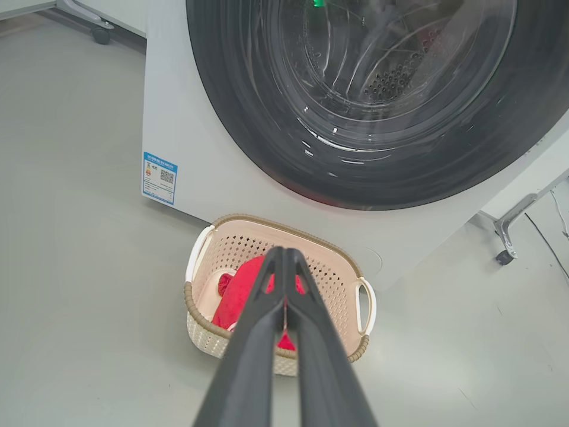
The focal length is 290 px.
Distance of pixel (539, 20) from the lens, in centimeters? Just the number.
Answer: 28.4
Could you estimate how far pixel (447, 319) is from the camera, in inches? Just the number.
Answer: 28.0
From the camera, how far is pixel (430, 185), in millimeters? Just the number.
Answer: 402
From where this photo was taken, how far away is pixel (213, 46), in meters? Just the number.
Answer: 0.354
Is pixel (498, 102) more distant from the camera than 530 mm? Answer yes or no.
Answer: No.
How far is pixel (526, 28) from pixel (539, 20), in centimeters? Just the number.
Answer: 1.4
